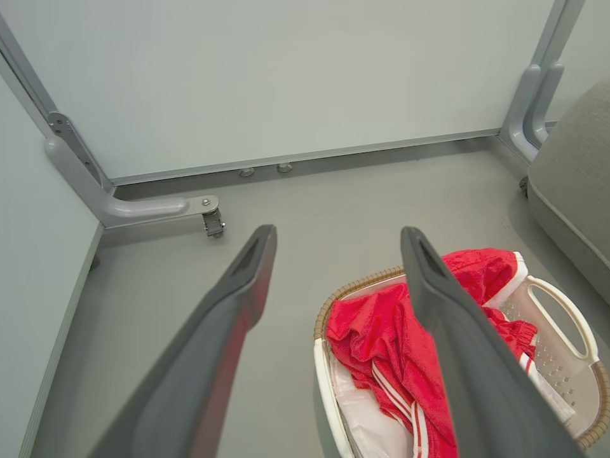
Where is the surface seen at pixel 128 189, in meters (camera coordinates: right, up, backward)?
(-0.423, 0.097, -0.772)

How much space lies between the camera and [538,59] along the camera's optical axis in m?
0.616

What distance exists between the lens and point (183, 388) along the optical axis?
0.196ft

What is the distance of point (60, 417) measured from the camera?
1.498 ft

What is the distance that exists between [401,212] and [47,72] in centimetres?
68.8

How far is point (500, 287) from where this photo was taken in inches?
15.37

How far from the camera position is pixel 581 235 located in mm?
455

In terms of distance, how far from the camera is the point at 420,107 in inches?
25.92

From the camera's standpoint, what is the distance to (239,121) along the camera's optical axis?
623 mm

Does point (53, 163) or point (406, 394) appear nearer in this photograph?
point (406, 394)

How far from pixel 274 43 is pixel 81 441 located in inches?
26.32

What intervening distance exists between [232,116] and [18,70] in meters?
0.336

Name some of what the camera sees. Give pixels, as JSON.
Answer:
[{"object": "basket", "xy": [563, 311]}]

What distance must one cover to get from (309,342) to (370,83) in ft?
1.642

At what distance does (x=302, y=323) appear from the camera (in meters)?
0.520

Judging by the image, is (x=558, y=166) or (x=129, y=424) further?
(x=558, y=166)

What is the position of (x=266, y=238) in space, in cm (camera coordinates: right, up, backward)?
(-1.2, -0.3, -9.8)

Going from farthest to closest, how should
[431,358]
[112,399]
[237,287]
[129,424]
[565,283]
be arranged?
1. [565,283]
2. [112,399]
3. [431,358]
4. [237,287]
5. [129,424]
